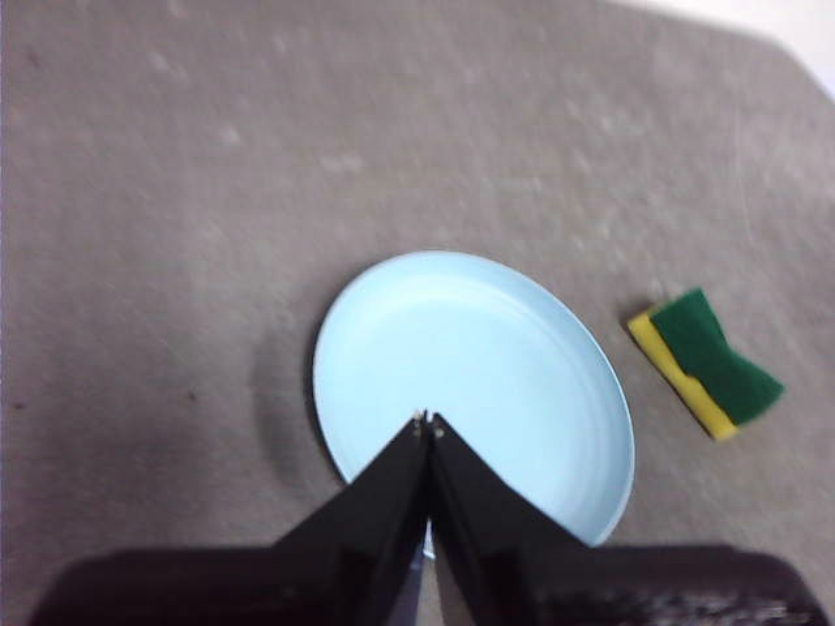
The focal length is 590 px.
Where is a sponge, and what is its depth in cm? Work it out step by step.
Position in the image: (705, 361)
Edge pixels: (662, 305), (752, 418)
Apparent size = √((752 - 662)² + (418 - 305)²) = 144 px
True size ≈ 10.0 cm
Depth = focal length · true size / apparent size = 590 · 10.0 / 144 = 41.0 cm
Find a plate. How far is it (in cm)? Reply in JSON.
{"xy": [474, 381], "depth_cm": 37.4}
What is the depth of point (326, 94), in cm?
48.6
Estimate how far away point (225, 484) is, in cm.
28.9
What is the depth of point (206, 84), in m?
0.439
